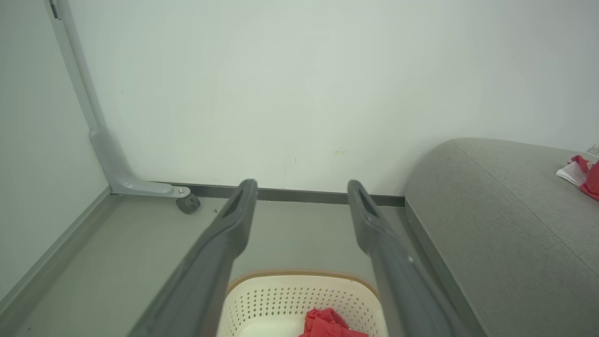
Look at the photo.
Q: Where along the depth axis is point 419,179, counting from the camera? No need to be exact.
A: About 27 in.
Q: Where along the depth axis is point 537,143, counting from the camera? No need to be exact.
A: About 28 in.
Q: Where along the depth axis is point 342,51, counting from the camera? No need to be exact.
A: About 21 in.
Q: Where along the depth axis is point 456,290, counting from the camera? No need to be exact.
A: About 20 in.
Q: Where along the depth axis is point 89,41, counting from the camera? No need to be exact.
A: About 18 in.
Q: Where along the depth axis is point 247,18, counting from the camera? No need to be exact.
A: About 19 in.
